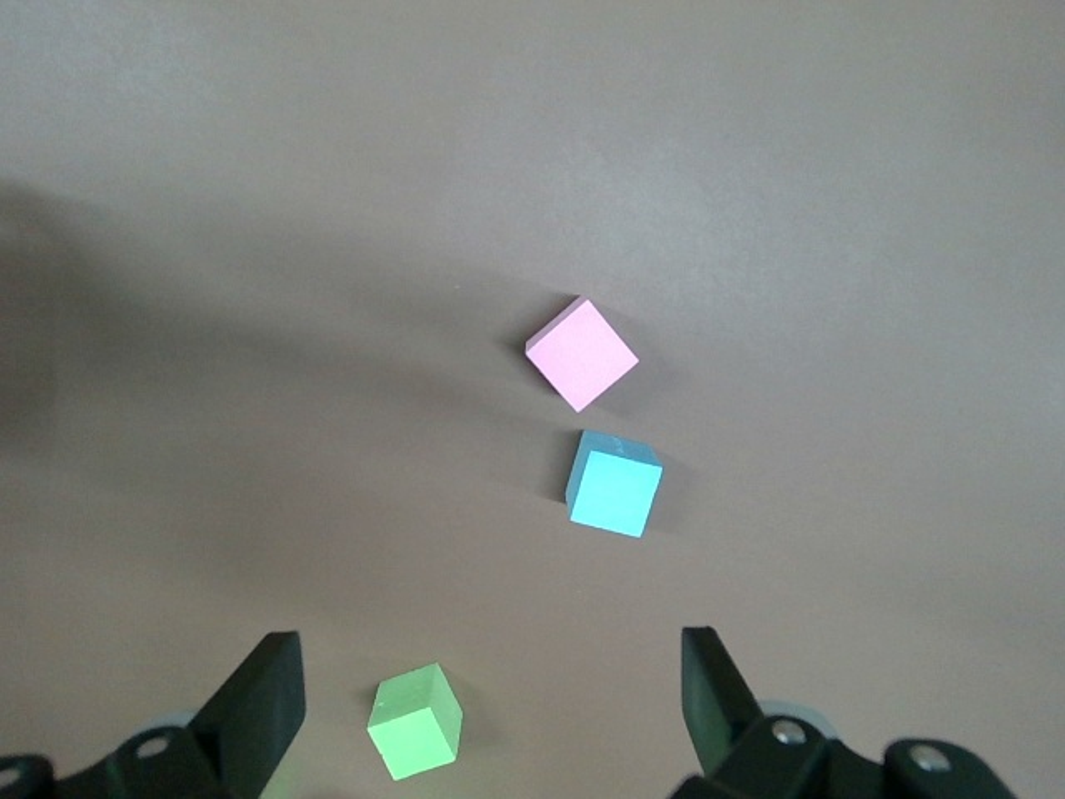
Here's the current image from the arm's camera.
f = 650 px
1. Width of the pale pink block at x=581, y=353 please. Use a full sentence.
Width-wise, the pale pink block at x=581, y=353 comes in at 6.0 cm.
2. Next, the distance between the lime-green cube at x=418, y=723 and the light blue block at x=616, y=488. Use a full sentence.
Between the lime-green cube and the light blue block at x=616, y=488, the distance is 27.0 cm.
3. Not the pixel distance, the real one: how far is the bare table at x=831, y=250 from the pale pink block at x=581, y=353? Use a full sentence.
The distance separating the bare table and the pale pink block at x=581, y=353 is roughly 22.5 cm.
